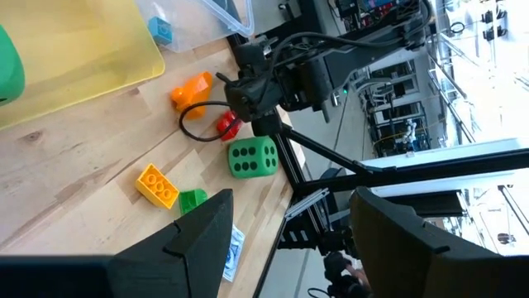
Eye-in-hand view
- in-plane offset from the gripper's centerline to the blue block at (x=160, y=31): left: 173 millimetres, up: 88 millimetres
- the green block at (x=252, y=158) left/right of gripper: left
- axial distance tip to the blue block at (x=160, y=31): 347 millimetres
- gripper tip distance to the yellow block at (x=154, y=186): 305 millimetres
